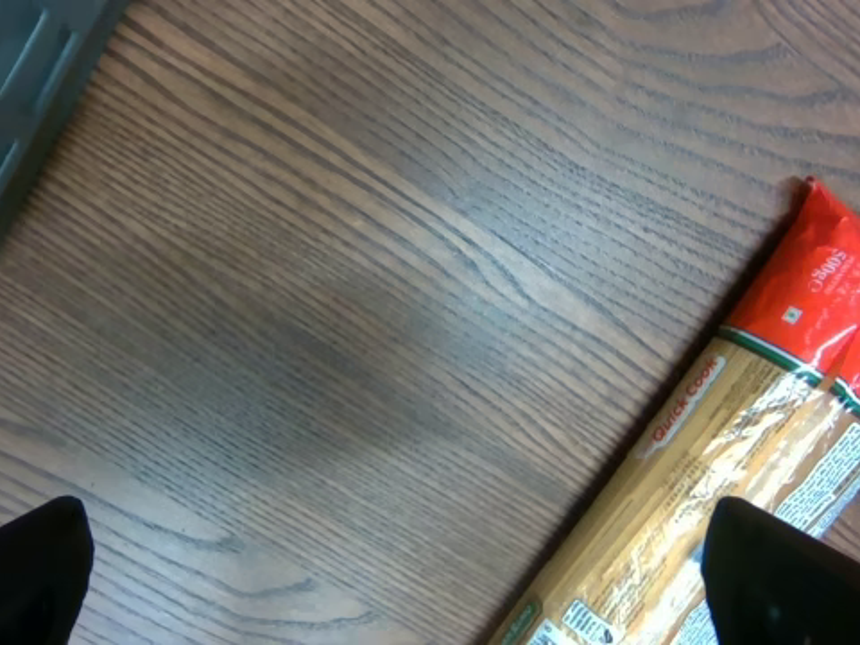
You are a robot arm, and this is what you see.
Input: After going 20 centimeters forward, am I still short of the pasta package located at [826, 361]? Return a boolean.
Output: false
Input: so is the pasta package left of the tool tip or what
Return a boolean.
Output: false
